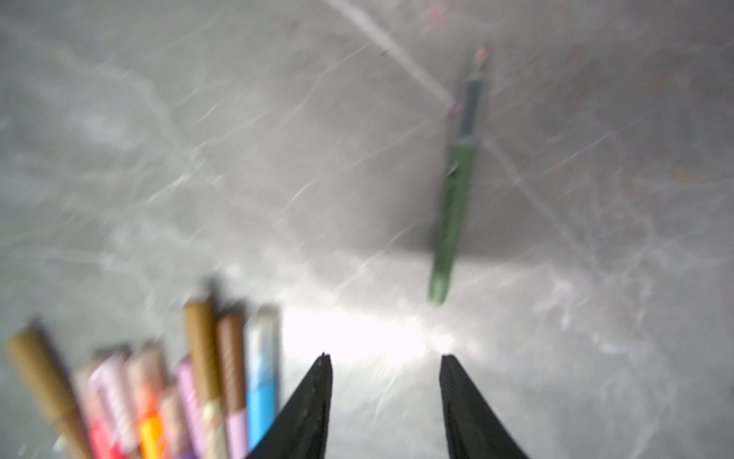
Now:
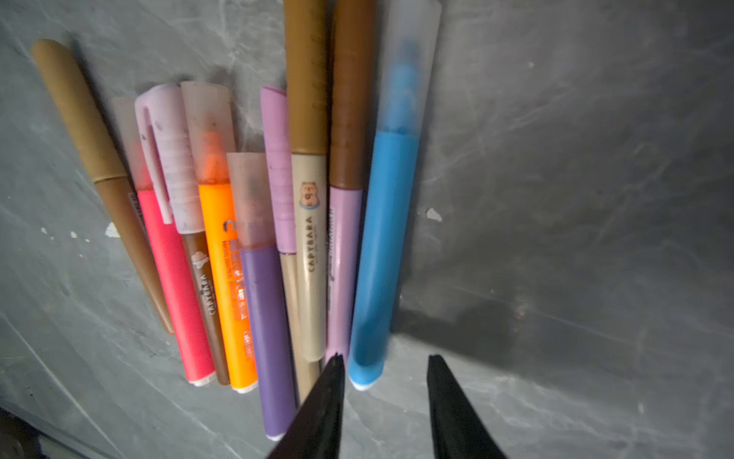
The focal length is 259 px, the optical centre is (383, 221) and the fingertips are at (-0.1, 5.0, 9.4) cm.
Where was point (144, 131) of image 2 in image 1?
[97, 391]
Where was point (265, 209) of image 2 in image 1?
[186, 427]
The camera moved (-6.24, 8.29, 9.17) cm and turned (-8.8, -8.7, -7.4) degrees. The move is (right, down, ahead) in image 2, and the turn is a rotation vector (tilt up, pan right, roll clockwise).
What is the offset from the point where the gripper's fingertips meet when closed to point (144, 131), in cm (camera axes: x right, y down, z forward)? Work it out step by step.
Same point in image 1: (97, 391)
Lens distortion: small, but non-square pixels can throw off triangulation
Depth by eye ≈ 10.4 cm
Right of the camera ≈ -9.7 cm
Down from the camera ≈ -3.4 cm
From the fingertips = (right, down, depth) − fingertips = (-9.7, -3.4, 10.4) − (-0.1, 5.0, 9.4) = (-9.6, -8.4, 1.0) cm
Between the fingers? no
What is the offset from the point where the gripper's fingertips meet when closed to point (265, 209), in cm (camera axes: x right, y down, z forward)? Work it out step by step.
Same point in image 1: (186, 427)
Lens distortion: small, but non-square pixels can throw off triangulation
Depth by eye ≈ 10.4 cm
Right of the camera = (x − centre x) × depth / focal length = (265 − 383) × 10.4 / 259 = -4.7 cm
Down from the camera = (y − centre y) × depth / focal length = (209 − 221) × 10.4 / 259 = -0.5 cm
From the fingertips = (right, down, depth) − fingertips = (-4.7, -0.5, 10.4) − (-0.1, 5.0, 9.4) = (-4.6, -5.5, 1.0) cm
Between the fingers? no
